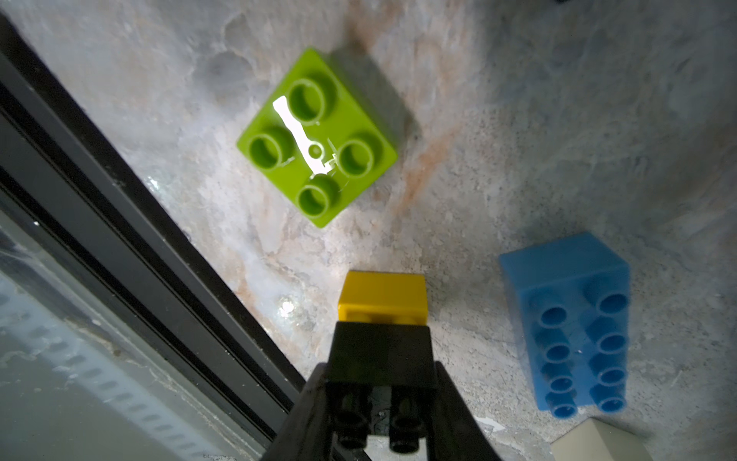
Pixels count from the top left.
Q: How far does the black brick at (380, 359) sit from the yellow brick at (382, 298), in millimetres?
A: about 21 mm
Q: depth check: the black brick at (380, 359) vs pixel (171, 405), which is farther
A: pixel (171, 405)
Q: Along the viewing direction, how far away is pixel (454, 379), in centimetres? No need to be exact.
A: about 13 cm
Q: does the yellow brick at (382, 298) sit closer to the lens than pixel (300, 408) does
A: nope
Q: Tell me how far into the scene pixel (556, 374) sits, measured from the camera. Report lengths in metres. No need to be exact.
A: about 0.09 m
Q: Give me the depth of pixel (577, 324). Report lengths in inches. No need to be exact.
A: about 3 in
